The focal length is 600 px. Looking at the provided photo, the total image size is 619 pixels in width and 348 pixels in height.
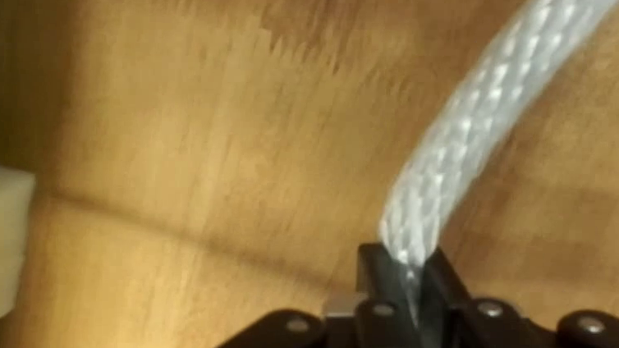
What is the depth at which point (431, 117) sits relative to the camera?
0.564 feet

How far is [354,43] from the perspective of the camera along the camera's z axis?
16.9 centimetres

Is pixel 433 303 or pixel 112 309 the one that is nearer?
pixel 433 303

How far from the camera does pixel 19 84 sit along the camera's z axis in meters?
0.19

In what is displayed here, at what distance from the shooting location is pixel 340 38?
16.9 centimetres

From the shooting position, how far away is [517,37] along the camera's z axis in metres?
0.14

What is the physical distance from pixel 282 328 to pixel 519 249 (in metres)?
0.09

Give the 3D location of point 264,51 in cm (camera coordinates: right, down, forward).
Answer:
(-1.3, -3.4, 17.3)

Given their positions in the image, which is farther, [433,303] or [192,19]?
[192,19]

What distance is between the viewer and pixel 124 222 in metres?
0.20

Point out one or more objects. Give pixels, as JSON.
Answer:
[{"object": "white braided rope", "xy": [486, 100]}]

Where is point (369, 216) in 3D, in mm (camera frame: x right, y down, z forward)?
(18, 13, 183)

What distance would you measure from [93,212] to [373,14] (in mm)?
108

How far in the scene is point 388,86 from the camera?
6.73 inches

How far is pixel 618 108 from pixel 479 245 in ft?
0.17

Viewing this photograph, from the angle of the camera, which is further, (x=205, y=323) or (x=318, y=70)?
(x=205, y=323)

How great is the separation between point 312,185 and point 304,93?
1.10 inches

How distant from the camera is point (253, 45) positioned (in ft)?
0.57
